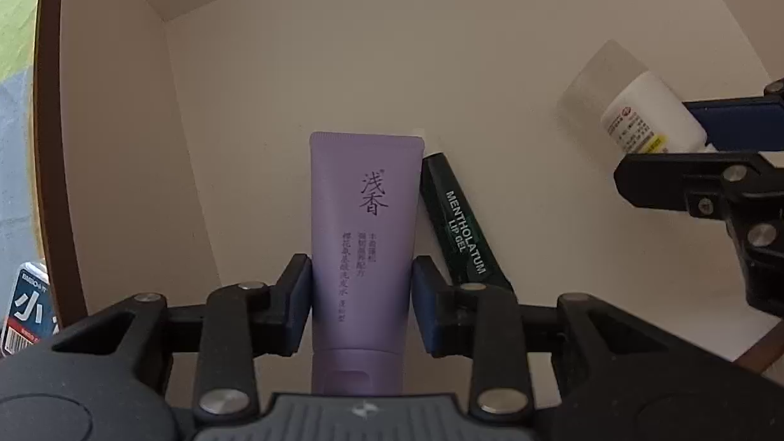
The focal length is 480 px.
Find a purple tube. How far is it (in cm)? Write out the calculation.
Pixel: (363, 230)
Opposite edges: (313, 262), (411, 266)
Span in pixels = √((411 − 313)² + (266 − 262)²) = 98 px
Actual span ≈ 2.8 cm
Depth = focal length × actual span ÷ span in pixels = 480 × 2.8 ÷ 98 = 13.7 cm
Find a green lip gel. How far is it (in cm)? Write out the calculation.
Pixel: (460, 233)
Opposite edges: (437, 239), (476, 219)
Span in pixels = √((476 − 437)² + (239 − 219)²) = 44 px
Actual span ≈ 1.8 cm
Depth = focal length × actual span ÷ span in pixels = 480 × 1.8 ÷ 44 = 19.6 cm
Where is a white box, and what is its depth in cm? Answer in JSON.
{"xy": [119, 51], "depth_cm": 17.7}
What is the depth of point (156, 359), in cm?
7.8
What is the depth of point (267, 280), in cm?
20.4
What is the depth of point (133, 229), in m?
0.140
